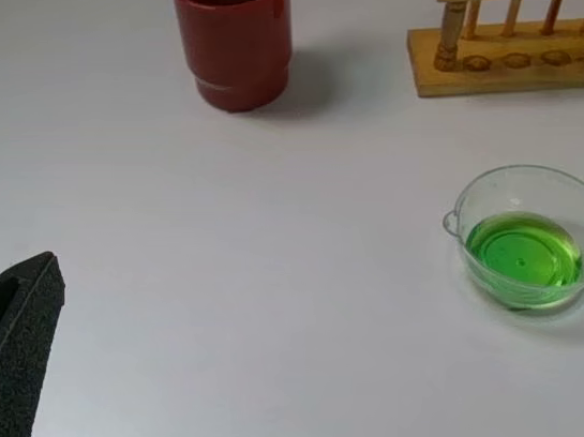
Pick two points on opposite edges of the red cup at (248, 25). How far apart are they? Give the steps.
Real size ≈ 7.3 cm
Opposite edges: (179, 25), (289, 25)
Apparent size = 289 - 179 = 110 px
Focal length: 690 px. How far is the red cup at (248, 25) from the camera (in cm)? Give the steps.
Depth = focal length * real size / apparent size = 690 * 7.3 / 110 = 45.8 cm
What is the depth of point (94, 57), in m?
0.550
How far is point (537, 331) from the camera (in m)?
0.394
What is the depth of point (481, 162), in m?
0.467
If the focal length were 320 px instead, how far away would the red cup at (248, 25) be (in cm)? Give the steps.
Depth = focal length * real size / apparent size = 320 * 7.3 / 110 = 21.2 cm
